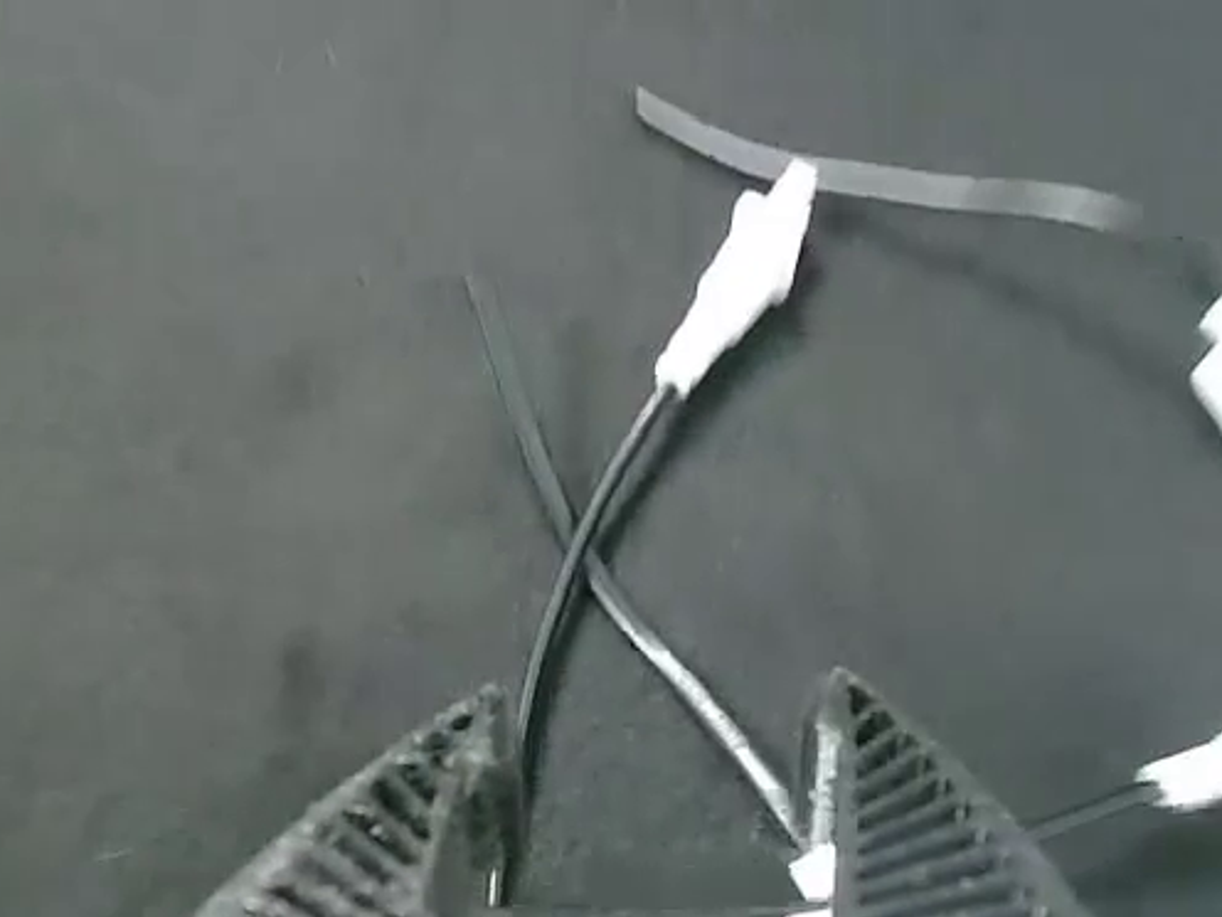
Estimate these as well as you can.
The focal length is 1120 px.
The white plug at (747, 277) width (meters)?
0.016m

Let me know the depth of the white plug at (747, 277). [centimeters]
22.8cm

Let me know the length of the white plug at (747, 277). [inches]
2.1in

